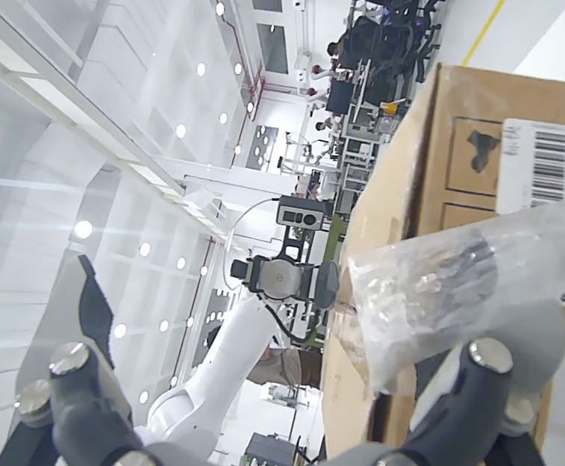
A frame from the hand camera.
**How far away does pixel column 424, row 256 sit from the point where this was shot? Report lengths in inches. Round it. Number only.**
4

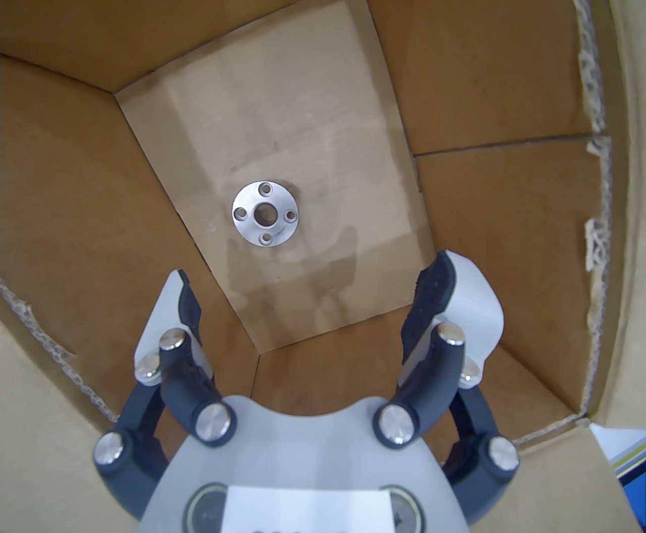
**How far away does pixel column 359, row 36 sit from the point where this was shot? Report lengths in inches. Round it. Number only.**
7

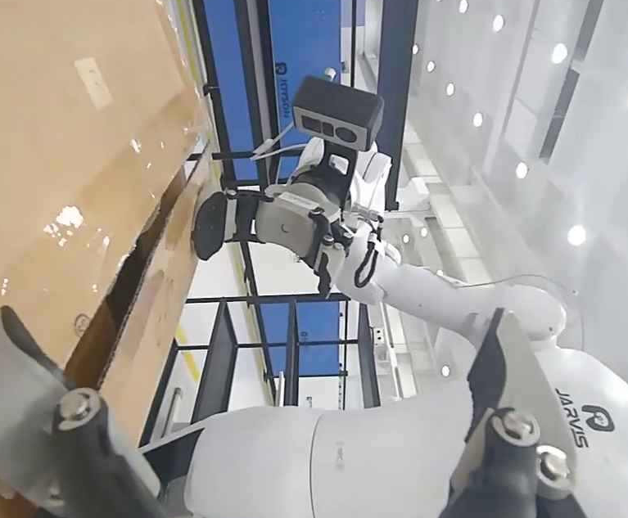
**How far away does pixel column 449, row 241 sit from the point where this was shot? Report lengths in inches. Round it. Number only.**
209

